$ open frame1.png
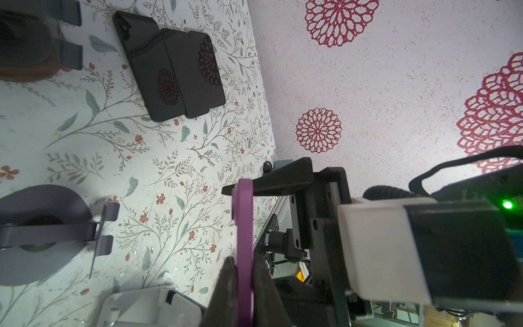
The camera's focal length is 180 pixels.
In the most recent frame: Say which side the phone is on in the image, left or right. left
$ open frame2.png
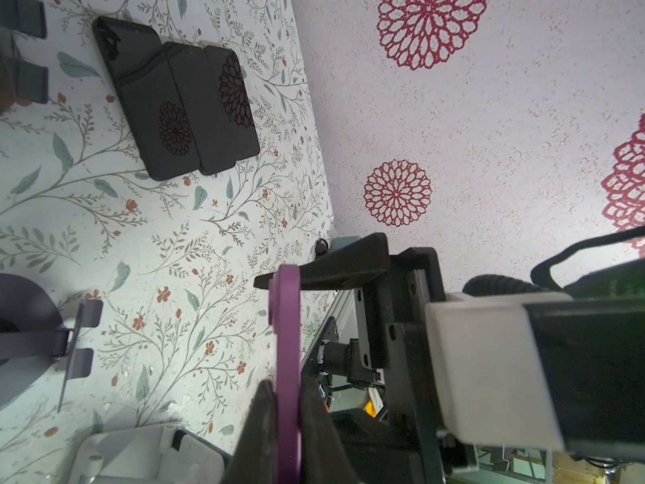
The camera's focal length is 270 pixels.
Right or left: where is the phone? left
